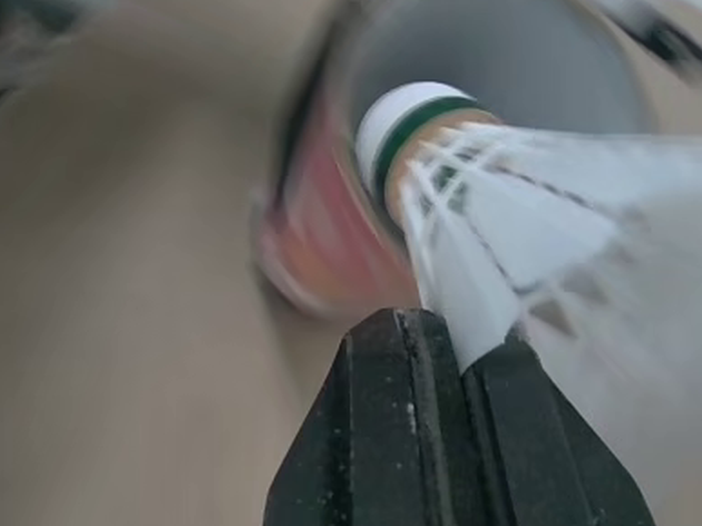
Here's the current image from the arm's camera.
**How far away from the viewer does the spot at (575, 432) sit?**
6.8 cm

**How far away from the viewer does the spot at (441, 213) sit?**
10.1 cm

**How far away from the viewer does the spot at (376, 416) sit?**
6.7 cm

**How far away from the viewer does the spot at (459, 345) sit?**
8.0 cm

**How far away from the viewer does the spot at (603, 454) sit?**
6.6 cm

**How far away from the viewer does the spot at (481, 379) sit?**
7.1 cm

